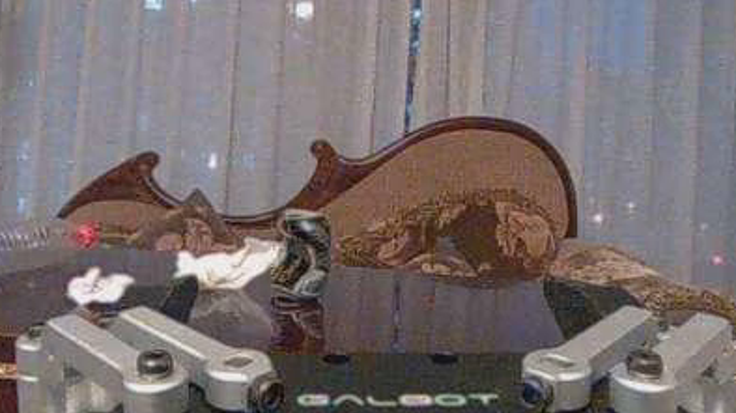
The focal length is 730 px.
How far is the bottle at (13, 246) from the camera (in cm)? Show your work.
True size ≈ 5.6 cm
Edge pixels: (10, 224), (18, 270)
Size in the image = √((18 - 10)² + (270 - 224)²) = 47 px
Distance = focal length · true size / size in the image = 730 · 5.6 / 47 = 87.0 cm
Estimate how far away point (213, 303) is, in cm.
82.4
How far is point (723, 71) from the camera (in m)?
2.938
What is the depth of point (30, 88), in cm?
303.7
